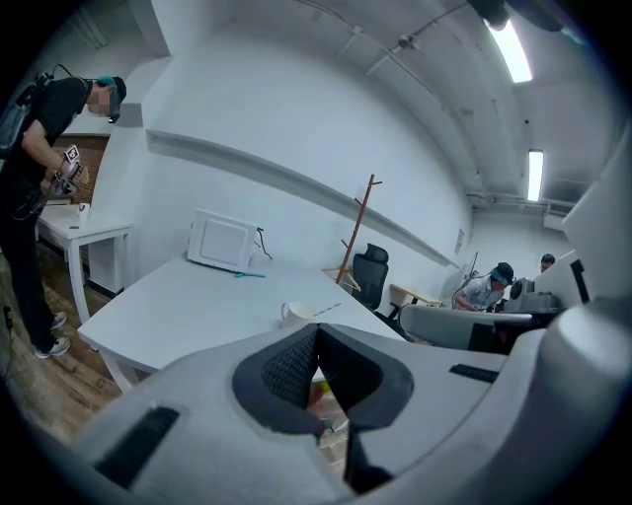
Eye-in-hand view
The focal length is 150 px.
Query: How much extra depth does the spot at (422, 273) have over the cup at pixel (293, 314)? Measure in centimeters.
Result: About 187 cm.
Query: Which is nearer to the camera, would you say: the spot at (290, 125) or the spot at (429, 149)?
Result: The spot at (290, 125).
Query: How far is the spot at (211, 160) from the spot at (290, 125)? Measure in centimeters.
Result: About 69 cm.
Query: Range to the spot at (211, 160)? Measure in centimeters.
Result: About 94 cm.
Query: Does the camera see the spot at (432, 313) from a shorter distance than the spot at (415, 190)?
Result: Yes.
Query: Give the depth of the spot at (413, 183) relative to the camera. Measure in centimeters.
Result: About 160 cm.
